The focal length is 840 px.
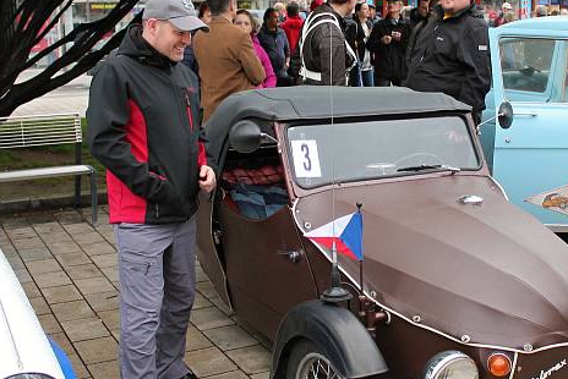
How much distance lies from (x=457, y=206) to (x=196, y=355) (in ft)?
6.36

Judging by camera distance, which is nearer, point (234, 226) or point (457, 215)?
point (457, 215)

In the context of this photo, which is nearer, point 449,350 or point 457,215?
point 449,350

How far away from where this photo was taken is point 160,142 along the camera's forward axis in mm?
3944

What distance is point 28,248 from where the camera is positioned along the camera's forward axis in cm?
745

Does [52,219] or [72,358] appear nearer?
[72,358]

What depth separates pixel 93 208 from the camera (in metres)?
8.31

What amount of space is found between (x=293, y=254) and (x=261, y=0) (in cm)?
2661

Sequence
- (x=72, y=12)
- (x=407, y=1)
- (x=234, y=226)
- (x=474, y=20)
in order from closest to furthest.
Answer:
(x=234, y=226) → (x=474, y=20) → (x=72, y=12) → (x=407, y=1)

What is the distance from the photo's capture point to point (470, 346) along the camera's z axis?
3.27 m

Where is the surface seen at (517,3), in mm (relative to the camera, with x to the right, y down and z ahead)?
(10576, -8475, 37219)

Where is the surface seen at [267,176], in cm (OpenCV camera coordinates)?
(-9, -7, 471)

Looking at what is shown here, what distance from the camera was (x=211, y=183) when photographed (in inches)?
164

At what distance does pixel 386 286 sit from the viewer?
142 inches

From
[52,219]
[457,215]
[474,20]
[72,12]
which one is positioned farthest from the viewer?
[72,12]

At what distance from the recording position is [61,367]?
2921 millimetres

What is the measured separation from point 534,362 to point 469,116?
6.12 ft

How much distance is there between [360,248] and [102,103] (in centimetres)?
134

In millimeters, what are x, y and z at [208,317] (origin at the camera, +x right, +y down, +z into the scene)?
(-503, 859, 5745)

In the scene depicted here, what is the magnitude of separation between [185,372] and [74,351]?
0.99m

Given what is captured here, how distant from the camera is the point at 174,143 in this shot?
13.0ft

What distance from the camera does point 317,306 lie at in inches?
140

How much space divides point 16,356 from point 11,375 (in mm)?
125
